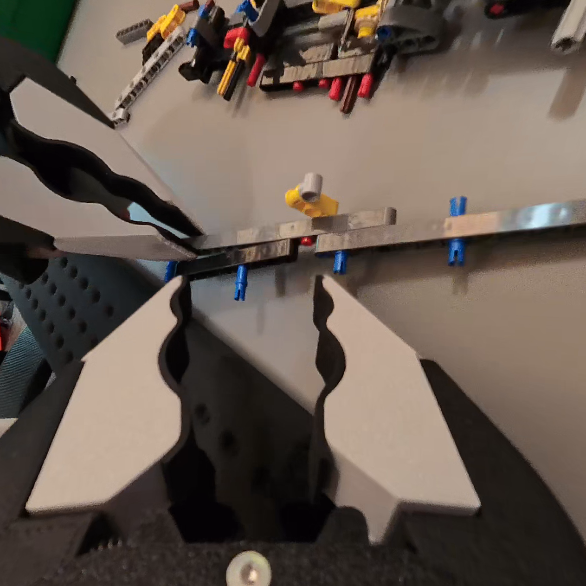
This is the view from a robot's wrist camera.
Measured in 3D, the distance from the large part-built model at 414,16 to the blue pin at 240,283 is 12.3 cm.
From where the picture was taken, the surface at 72,415 is about 7.1 cm away.
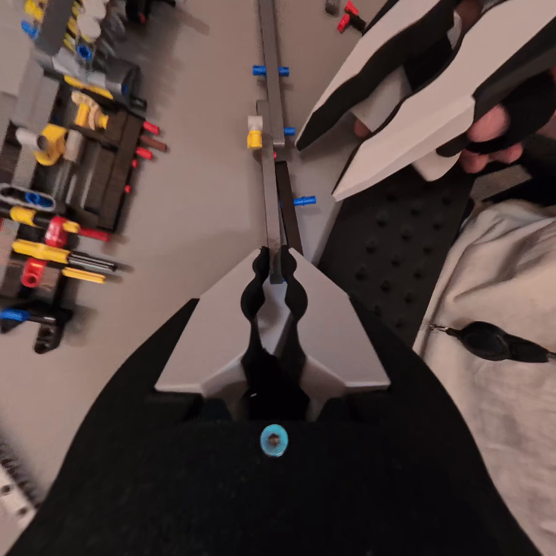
Measured in 3D, the distance from the black perforated chair at 390,256 to the long grey beam assembly at 270,186 is 10.2 cm.
From where the picture was taken, the black perforated chair at 390,256 is about 17.5 cm away.
